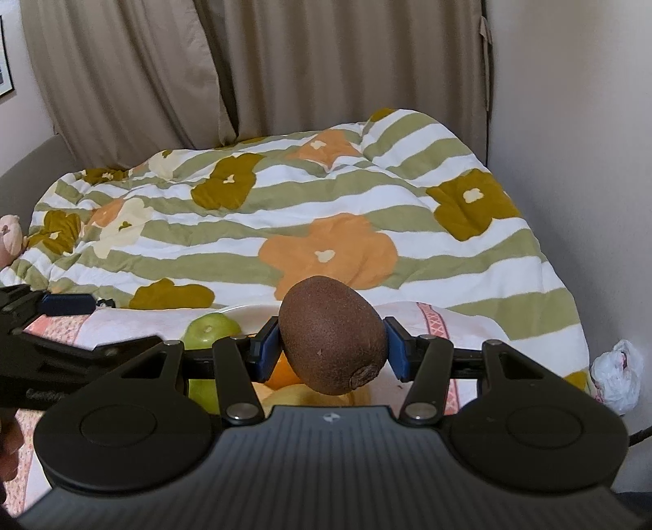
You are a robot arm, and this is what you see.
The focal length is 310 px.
The brown kiwi @ column 332, row 334 width? -> 4.4 cm
In the actual world, the apple @ column 210, row 328 is how far from the brown kiwi @ column 332, row 334? -> 15.5 cm
Tell which is farther away: the brown kiwi @ column 332, row 334 or the apple @ column 210, row 328. -> the apple
